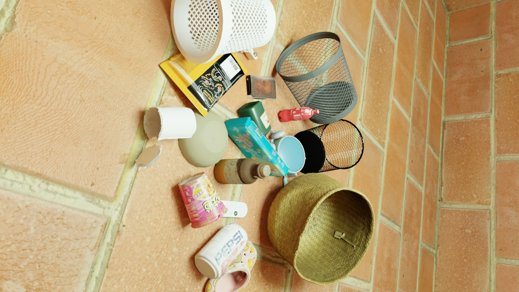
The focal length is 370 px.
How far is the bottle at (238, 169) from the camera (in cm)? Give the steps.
Endpoints: (213, 171), (270, 171)
Actual span ≈ 14.8 cm
Apparent span = 270 - 213 = 57 px
Distance = focal length × actual span / apparent span = 370 × 14.8 / 57 = 96.1 cm
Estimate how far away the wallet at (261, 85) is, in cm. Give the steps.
Endpoints: (246, 87), (276, 87)
Actual span ≈ 9.2 cm
Apparent span = 276 - 246 = 30 px
Distance = focal length × actual span / apparent span = 370 × 9.2 / 30 = 113.5 cm
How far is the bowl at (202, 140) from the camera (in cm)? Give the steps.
Endpoints: (197, 112), (197, 167)
Actual span ≈ 13.9 cm
Apparent span = 167 - 112 = 55 px
Distance = focal length × actual span / apparent span = 370 × 13.9 / 55 = 93.5 cm
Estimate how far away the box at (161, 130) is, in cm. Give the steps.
Endpoints: (150, 107), (150, 166)
Actual span ≈ 13.1 cm
Apparent span = 166 - 107 = 59 px
Distance = focal length × actual span / apparent span = 370 × 13.1 / 59 = 82.2 cm
